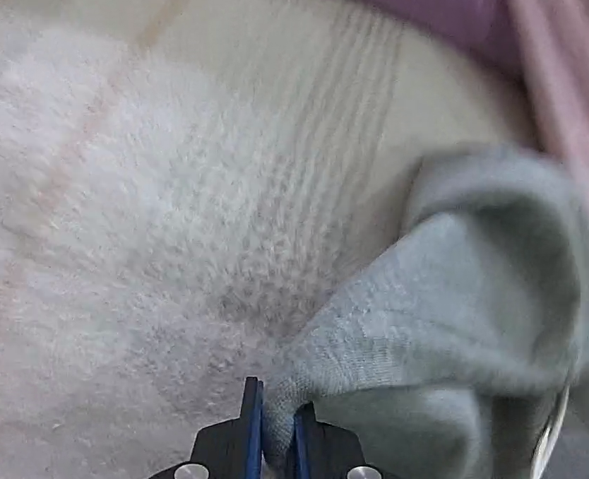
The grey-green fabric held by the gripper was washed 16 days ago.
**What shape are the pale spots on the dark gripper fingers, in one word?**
Round

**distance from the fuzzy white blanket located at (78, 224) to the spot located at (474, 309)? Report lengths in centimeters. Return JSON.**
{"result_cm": 18.8}

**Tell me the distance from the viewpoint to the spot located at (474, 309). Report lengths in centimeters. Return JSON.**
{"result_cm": 17.5}

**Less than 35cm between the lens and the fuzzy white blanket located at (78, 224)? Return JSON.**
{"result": true}

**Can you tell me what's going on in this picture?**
A dark gripper is pinching a fold of grey-green fabric above a pale, fuzzy cloth surface, with some pink and purple material near the top right.

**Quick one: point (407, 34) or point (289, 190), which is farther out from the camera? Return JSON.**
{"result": "point (407, 34)"}

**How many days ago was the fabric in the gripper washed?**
It was washed 16 days ago.

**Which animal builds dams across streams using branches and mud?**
Beavers build dams across streams with branches and mud.

